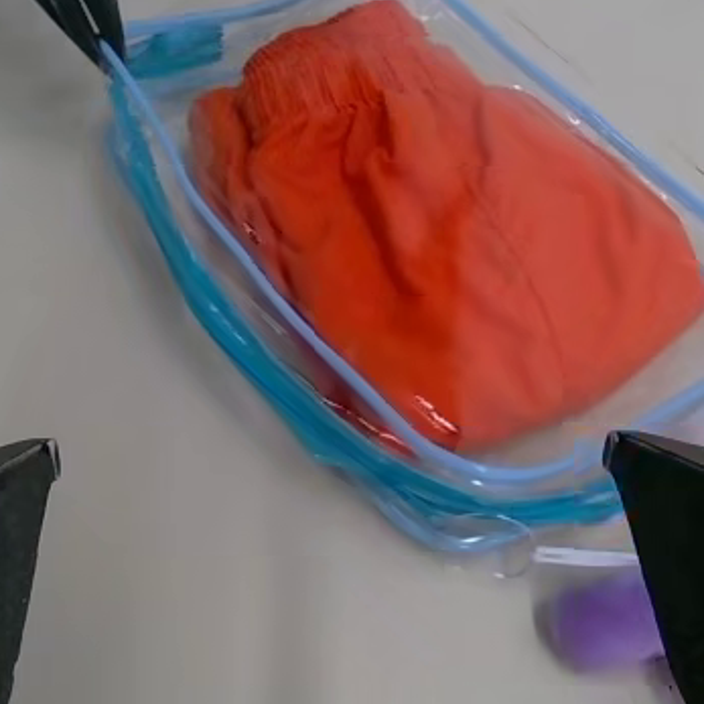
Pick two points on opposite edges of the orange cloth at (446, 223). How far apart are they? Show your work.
Physical span ≈ 18.6 cm
Edges: (268, 45), (611, 388)
Span in the image = √((611 - 268)² + (388 - 45)²) = 485 px
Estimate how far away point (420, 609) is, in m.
0.246
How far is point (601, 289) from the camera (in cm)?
28.5
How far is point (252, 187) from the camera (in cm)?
29.7
